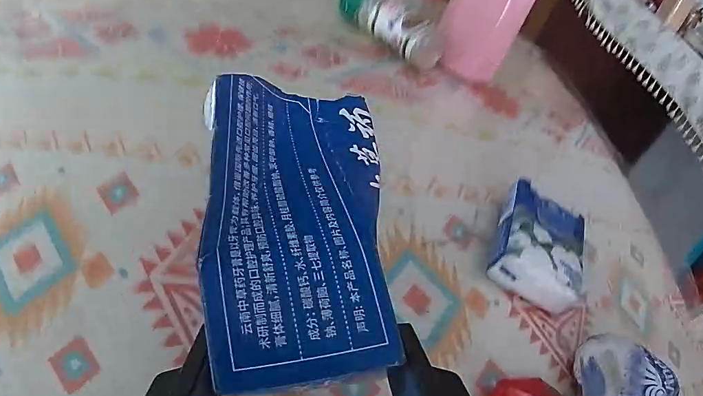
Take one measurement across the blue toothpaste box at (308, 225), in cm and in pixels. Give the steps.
Physical size ≈ 4.8 cm
Edge pixels: (200, 238), (377, 218)
Apparent size = √((377 - 200)² + (238 - 218)²) = 178 px
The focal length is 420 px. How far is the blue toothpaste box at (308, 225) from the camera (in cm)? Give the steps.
Depth = focal length × physical size / apparent size = 420 × 4.8 / 178 = 11.3 cm
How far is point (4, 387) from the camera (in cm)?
12.8
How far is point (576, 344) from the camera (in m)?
0.203
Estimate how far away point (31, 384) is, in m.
0.133
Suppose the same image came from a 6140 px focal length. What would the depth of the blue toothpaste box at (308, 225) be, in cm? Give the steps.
Depth = focal length × physical size / apparent size = 6140 × 4.8 / 178 = 165.6 cm
